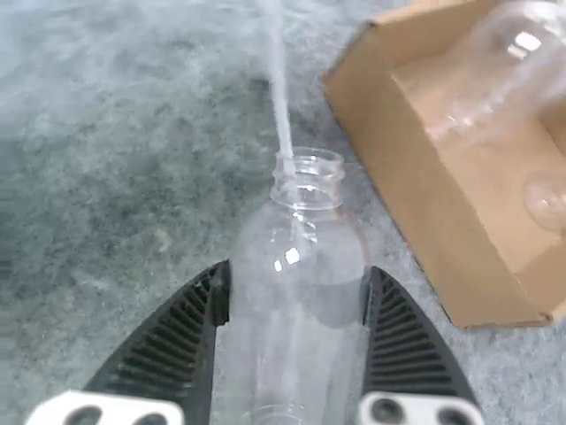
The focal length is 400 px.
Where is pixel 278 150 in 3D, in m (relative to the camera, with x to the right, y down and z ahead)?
(-0.007, -0.032, 0.202)

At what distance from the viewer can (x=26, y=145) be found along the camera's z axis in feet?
0.54

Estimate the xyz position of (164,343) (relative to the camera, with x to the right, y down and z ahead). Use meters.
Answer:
(-0.030, 0.031, 0.096)

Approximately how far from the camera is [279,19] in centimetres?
22.9

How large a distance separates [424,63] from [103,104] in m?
0.19

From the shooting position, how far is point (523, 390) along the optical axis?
20.9 centimetres

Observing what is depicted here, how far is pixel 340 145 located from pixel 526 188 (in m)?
0.13

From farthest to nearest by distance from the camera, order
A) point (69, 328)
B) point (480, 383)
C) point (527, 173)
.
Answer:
point (527, 173) → point (480, 383) → point (69, 328)

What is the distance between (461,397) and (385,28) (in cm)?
16.2

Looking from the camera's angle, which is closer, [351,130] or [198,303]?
[198,303]

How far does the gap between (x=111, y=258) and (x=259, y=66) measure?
12.3 centimetres

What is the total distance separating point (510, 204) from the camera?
0.25 m

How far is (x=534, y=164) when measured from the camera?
26.3 cm

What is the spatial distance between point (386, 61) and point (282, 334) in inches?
5.03

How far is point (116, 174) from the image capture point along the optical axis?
0.568ft

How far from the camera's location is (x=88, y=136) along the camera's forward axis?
17.4 centimetres

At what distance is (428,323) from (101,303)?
124mm

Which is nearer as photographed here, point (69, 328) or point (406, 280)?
point (69, 328)

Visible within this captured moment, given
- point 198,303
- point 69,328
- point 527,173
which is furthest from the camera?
point 527,173

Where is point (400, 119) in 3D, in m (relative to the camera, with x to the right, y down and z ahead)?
(0.051, -0.044, 0.186)

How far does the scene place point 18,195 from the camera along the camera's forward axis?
0.16 m

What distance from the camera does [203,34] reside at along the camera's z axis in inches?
8.19

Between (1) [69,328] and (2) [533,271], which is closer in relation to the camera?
(1) [69,328]
